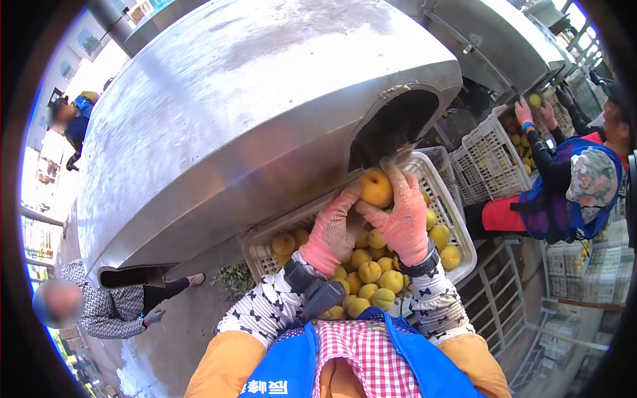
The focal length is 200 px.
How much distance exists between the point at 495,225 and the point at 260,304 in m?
0.948

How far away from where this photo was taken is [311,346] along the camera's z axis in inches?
8.06

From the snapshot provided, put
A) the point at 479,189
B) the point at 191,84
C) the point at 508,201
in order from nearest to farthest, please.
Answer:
the point at 191,84 < the point at 508,201 < the point at 479,189

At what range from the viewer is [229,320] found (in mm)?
256

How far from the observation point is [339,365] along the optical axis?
17.7cm

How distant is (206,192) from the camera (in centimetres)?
19.9

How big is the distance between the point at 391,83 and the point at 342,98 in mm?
65

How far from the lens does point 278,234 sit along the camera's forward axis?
1.780 feet

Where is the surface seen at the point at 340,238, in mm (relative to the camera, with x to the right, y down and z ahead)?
(12, 52, 293)

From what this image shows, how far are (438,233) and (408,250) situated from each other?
27.7 centimetres

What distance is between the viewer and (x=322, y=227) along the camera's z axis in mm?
288

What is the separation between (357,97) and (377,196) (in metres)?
0.144

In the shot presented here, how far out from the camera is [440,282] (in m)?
0.285

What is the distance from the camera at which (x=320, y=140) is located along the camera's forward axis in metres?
0.221

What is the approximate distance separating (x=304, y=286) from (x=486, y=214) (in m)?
0.887

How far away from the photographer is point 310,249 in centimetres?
28.7

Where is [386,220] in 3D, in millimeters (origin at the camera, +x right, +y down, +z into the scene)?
(78, 26, 292)

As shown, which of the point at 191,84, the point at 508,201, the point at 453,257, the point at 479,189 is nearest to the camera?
the point at 191,84

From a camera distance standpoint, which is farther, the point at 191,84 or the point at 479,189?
the point at 479,189

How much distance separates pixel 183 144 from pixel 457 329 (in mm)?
484

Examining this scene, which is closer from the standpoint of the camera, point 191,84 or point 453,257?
point 191,84

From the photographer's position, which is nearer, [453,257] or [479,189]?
[453,257]

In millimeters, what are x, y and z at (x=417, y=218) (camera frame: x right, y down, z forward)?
(122, 23, 275)
